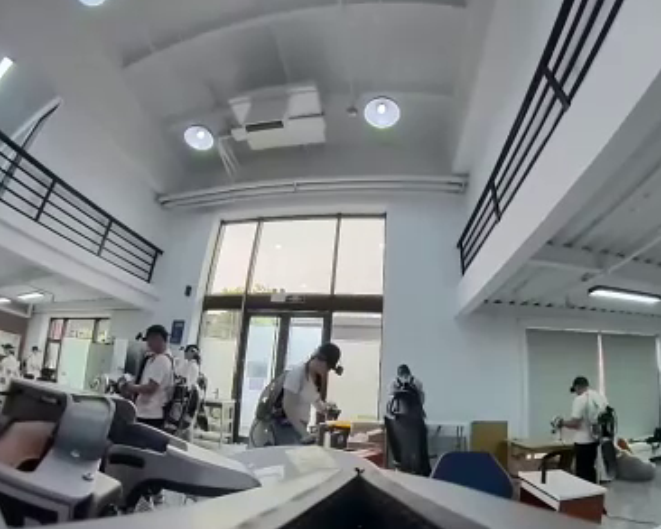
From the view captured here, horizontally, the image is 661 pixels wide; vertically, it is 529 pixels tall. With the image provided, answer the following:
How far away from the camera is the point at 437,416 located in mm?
3187

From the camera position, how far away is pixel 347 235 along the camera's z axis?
5053 millimetres

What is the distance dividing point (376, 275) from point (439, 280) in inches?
42.24

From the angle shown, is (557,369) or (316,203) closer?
(557,369)

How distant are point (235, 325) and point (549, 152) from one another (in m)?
4.786

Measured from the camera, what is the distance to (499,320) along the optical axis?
358.7 cm

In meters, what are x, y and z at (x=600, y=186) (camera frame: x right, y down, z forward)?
(1.537, -0.564, 1.190)

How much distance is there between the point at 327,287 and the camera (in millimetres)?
4673

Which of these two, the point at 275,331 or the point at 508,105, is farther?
the point at 275,331

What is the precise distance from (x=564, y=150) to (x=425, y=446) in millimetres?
1980

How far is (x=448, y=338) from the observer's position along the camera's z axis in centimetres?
364.6

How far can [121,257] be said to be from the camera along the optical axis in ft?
14.698

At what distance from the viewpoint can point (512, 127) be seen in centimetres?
232.3

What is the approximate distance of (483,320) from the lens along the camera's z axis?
364.3cm

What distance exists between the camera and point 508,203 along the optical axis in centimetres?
250.5

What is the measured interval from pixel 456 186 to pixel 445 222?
0.658 meters

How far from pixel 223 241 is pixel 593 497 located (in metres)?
6.260

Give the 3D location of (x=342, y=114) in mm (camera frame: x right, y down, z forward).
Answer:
(160, -2638, 4720)

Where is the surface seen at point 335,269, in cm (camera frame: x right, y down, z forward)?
(7.5, 9.1, 478.8)

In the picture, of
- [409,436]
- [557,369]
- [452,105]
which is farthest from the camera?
[452,105]

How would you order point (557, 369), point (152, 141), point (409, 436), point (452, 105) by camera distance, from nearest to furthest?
point (409, 436), point (557, 369), point (452, 105), point (152, 141)

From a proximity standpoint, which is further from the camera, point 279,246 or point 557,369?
point 279,246

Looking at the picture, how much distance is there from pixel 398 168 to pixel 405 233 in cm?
124.4
